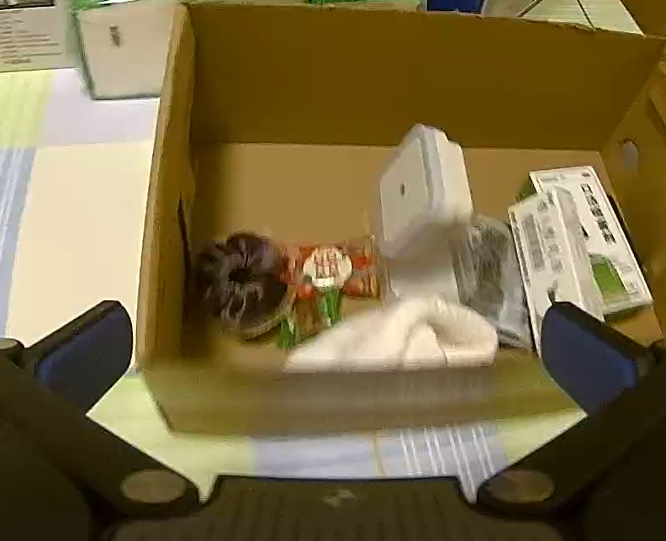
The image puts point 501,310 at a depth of 0.378 metres.
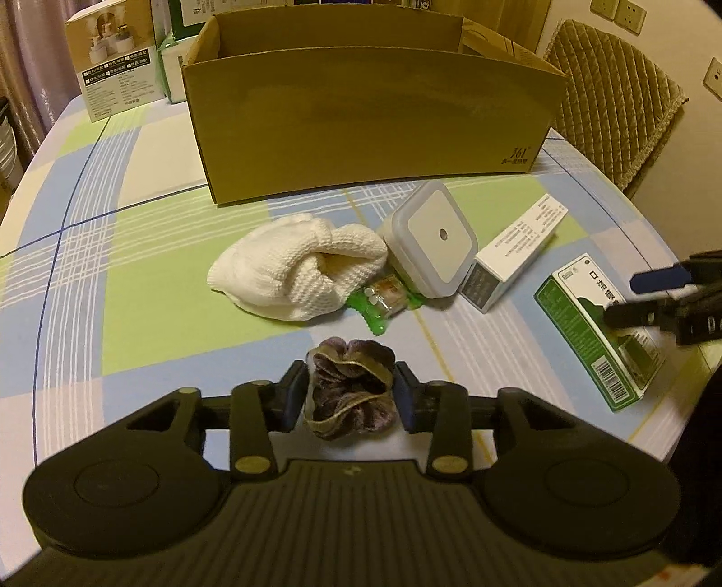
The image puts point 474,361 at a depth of 0.203 metres.
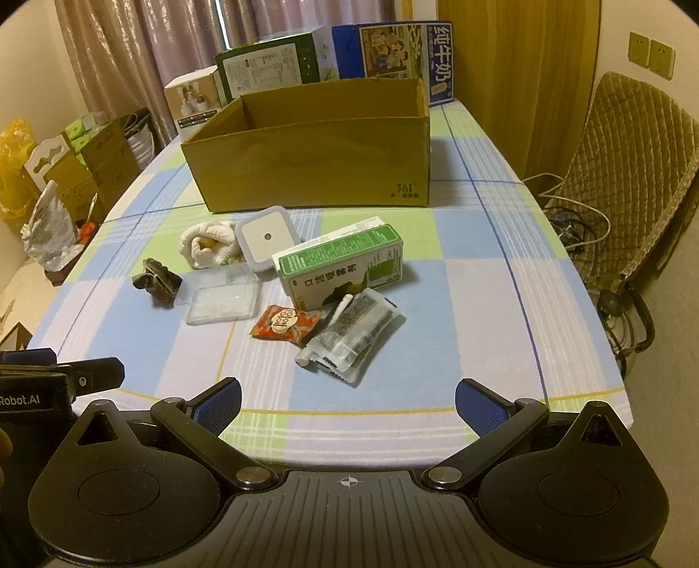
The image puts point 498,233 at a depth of 0.373 metres.
